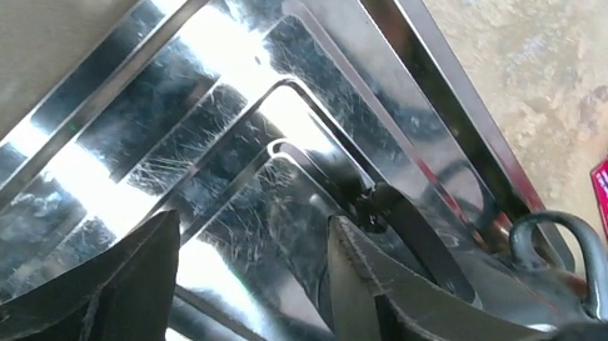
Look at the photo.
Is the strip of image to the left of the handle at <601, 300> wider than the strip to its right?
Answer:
Yes.
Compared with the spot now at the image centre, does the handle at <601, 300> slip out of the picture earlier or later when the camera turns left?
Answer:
Earlier.
